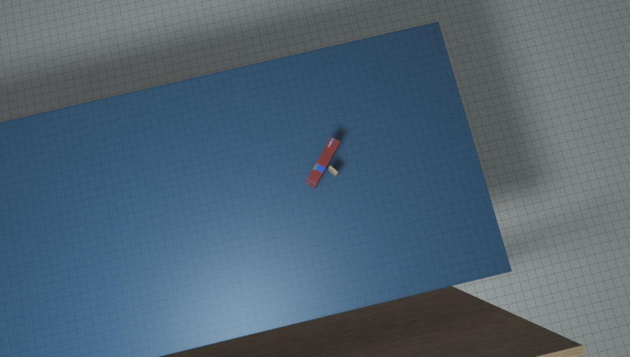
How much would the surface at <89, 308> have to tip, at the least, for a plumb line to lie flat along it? 90 deg
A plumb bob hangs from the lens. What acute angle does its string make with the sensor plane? 83 deg
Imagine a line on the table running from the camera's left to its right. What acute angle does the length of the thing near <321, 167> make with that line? 61 deg
